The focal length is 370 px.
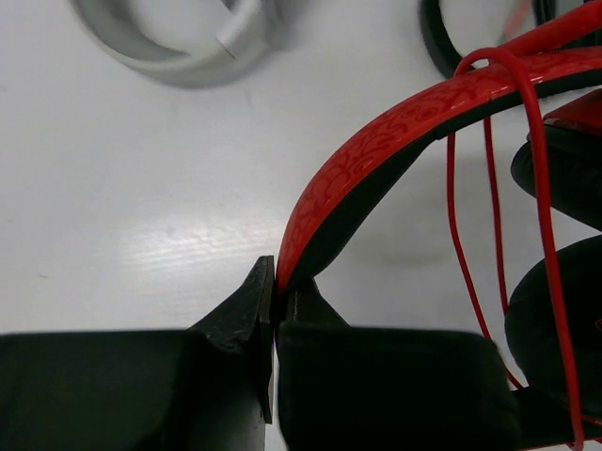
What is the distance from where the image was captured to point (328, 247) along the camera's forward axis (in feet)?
0.373

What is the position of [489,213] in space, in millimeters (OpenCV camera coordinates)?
(155, -12, 303)

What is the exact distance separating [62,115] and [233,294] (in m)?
0.304

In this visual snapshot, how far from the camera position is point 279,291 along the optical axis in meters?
0.114

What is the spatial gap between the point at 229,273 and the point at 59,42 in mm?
248

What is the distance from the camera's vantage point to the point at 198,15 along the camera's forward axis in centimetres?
30.9

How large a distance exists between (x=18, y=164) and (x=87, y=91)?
8.7 centimetres

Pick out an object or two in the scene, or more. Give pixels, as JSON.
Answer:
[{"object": "thin red cable", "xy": [541, 197]}]

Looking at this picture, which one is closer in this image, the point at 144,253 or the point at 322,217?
the point at 322,217

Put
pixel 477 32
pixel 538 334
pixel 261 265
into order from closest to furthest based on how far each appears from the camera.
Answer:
pixel 261 265, pixel 538 334, pixel 477 32

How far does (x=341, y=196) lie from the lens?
105mm

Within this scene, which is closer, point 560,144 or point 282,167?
point 560,144

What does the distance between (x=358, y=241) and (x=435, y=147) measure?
0.100 metres

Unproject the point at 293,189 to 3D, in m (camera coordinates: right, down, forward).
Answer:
(-0.006, -0.033, 0.308)

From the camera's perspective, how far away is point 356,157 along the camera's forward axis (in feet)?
0.350

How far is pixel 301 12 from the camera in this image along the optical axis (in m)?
0.307

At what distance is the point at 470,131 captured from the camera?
30.3cm

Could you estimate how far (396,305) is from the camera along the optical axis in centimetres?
30.5
